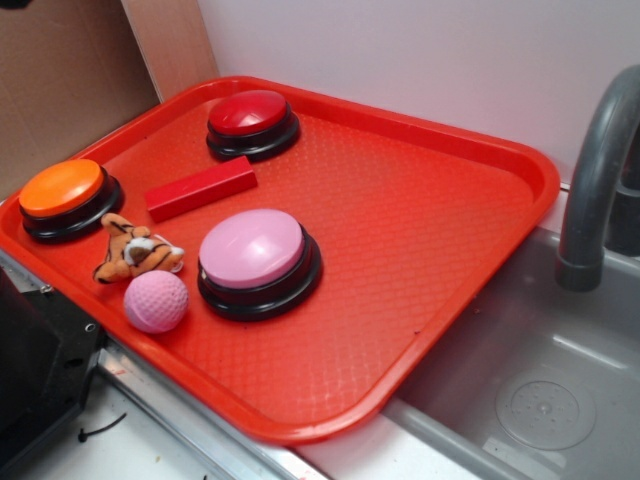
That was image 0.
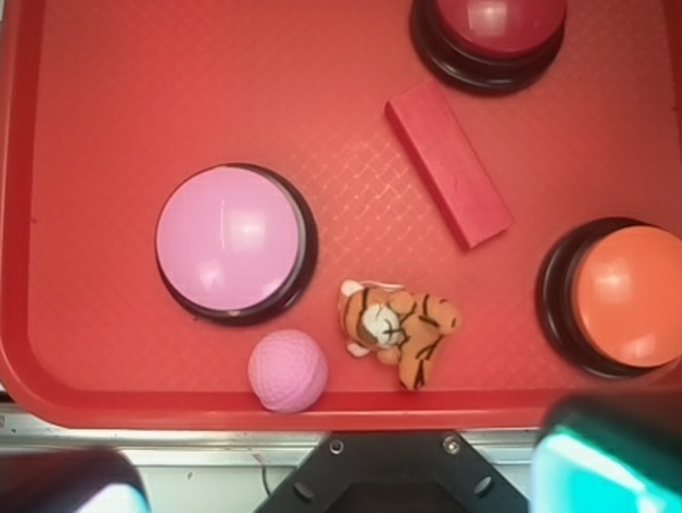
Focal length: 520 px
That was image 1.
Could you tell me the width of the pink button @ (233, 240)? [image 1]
~0.074 m

